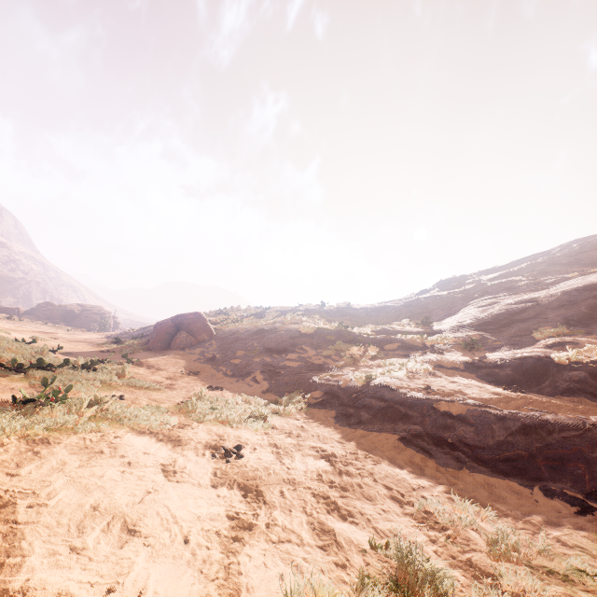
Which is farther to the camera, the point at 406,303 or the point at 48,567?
the point at 406,303

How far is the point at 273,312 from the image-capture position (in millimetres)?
27047

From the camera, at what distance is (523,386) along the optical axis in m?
7.83

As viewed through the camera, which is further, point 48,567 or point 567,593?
point 567,593

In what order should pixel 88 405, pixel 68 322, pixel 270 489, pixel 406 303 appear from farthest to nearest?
pixel 68 322 → pixel 406 303 → pixel 88 405 → pixel 270 489

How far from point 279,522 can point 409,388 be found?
548cm

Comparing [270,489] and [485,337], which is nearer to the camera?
[270,489]

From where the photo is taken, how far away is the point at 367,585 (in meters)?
2.29

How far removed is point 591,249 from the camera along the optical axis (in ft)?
78.3

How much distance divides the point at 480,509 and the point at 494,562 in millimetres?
1122

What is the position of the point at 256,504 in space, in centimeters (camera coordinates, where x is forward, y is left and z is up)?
(319, 44, -220)

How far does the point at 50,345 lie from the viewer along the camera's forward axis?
595 inches

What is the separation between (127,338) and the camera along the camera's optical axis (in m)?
22.8

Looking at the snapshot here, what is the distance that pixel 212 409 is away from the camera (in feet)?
22.1

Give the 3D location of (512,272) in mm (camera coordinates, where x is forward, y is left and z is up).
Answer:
(25781, -18490, 2216)

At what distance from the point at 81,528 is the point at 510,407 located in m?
7.01

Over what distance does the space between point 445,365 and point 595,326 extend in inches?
222

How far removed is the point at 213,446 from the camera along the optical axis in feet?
15.5

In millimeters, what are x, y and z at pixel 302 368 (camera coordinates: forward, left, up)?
(11312, -159, -2669)

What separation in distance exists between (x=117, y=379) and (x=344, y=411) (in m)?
6.74

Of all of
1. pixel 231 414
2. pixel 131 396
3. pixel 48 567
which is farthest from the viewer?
pixel 131 396

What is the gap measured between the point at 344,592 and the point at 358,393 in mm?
6125

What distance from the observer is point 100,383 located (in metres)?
8.02
